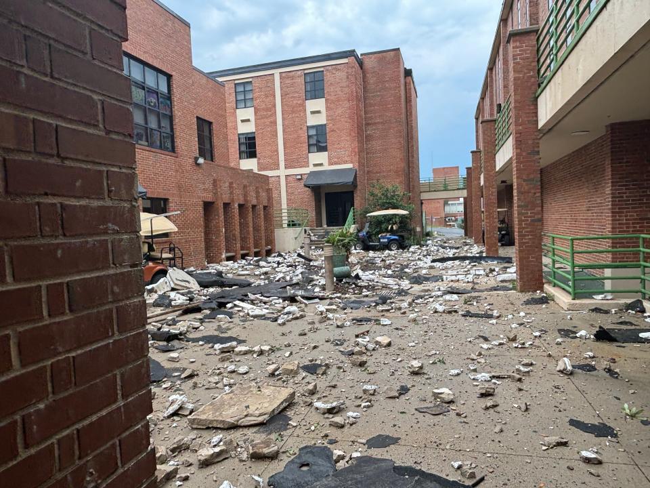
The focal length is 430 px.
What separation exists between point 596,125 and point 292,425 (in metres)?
8.93

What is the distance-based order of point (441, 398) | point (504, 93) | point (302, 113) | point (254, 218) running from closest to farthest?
1. point (441, 398)
2. point (504, 93)
3. point (254, 218)
4. point (302, 113)

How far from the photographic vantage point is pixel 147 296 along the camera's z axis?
1088cm

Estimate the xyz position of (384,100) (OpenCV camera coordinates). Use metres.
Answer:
(4.58, -11.07, 33.34)

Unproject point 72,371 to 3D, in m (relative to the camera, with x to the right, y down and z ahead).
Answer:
(-0.70, 0.35, 1.20)

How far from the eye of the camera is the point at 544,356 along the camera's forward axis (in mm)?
5297

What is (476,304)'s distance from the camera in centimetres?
866

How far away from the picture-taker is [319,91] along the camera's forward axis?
3200 cm

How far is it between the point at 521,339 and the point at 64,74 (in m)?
6.22

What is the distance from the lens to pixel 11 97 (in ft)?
3.55

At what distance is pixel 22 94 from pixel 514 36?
10485 millimetres

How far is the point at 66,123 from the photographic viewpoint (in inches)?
48.2

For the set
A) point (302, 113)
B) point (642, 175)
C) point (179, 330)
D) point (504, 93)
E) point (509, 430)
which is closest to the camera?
point (509, 430)

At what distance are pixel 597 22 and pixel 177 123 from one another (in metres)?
15.8

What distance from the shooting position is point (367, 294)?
10688 millimetres

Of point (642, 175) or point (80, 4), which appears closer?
point (80, 4)

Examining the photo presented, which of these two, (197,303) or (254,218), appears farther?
(254,218)

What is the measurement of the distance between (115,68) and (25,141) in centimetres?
46

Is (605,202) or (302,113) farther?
(302,113)

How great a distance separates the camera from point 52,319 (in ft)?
3.76

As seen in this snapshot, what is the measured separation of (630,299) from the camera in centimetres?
777

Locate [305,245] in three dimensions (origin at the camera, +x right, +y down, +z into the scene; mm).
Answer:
(-1064, 54, 22969)

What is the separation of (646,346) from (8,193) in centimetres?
667
